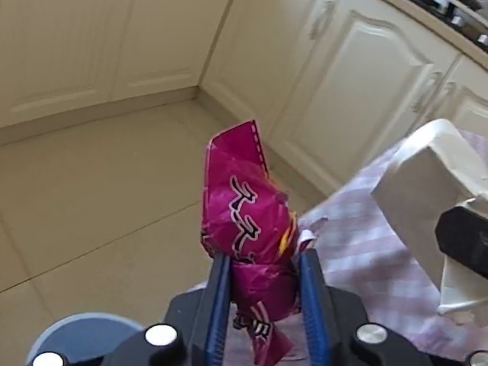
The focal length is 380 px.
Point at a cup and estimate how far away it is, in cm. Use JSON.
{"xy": [435, 200], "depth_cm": 14.2}
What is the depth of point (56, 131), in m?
1.147
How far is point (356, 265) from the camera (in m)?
0.288
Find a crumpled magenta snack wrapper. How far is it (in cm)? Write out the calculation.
Pixel: (248, 212)
Opposite edges: (211, 139), (285, 319)
Apparent span = √((285 − 211)² + (319 − 139)²) = 195 px
Actual span ≈ 7.1 cm
Distance from the camera = focal length × actual span ÷ apparent span = 380 × 7.1 ÷ 195 = 13.8 cm
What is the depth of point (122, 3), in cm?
100.2
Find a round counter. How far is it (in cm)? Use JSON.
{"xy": [387, 266], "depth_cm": 26.4}
